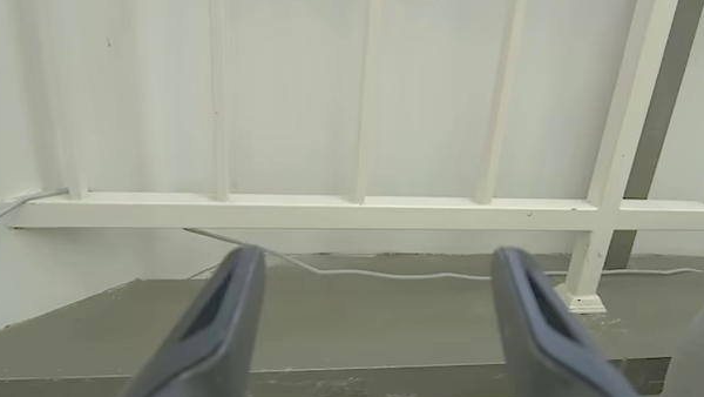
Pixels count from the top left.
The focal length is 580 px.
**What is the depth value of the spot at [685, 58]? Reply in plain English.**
Close to 95.1 cm.

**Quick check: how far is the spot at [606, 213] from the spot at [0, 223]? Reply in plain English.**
I'd say 82.7 cm.

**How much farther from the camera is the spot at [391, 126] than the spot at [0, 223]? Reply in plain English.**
28.4 cm.

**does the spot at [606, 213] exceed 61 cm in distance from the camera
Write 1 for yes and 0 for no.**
1

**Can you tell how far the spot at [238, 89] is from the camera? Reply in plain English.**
About 93.0 cm.

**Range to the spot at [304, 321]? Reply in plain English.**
Maybe 82.1 cm.

